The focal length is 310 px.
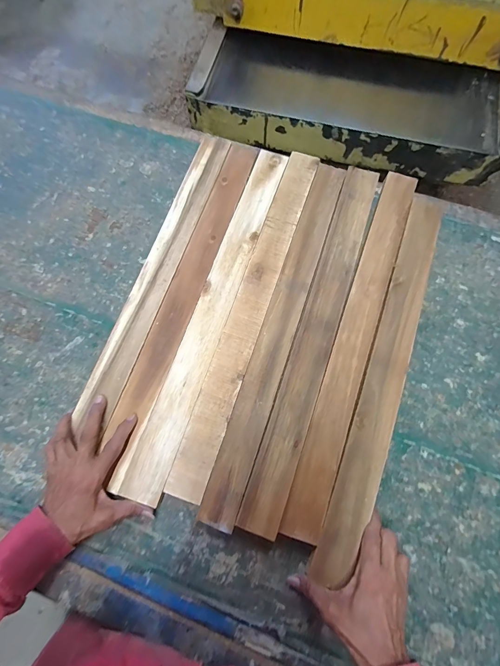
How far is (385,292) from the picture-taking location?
19.51 inches

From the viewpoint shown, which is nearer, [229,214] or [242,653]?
[242,653]

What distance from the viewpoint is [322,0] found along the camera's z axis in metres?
0.605

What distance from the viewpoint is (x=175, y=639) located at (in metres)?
0.394

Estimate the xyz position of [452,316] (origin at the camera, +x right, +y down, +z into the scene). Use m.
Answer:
(0.330, -0.027, 0.511)

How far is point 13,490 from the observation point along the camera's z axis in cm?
43.8

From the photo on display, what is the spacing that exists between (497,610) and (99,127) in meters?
1.013

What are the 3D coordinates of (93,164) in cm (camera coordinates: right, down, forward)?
(-29.9, -32.3, 60.1)

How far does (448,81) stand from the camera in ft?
2.208

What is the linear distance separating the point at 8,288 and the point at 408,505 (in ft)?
2.315

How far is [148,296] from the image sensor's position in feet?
1.636

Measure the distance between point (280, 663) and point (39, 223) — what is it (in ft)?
2.477

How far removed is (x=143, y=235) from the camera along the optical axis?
0.555m

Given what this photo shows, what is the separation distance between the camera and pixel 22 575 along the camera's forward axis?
0.338 m

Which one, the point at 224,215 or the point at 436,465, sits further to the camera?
the point at 224,215

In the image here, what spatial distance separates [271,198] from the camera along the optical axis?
1.801ft

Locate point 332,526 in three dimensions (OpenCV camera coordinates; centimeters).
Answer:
(10.7, 25.0, 40.5)

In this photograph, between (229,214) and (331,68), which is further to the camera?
(331,68)

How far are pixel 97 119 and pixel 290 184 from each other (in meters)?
0.427

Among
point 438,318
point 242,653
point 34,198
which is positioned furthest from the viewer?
point 34,198

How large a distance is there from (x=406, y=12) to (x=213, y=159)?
45.7cm

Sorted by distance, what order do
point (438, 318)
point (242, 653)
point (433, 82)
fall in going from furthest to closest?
point (433, 82), point (438, 318), point (242, 653)

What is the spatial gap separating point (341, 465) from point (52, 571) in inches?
16.07
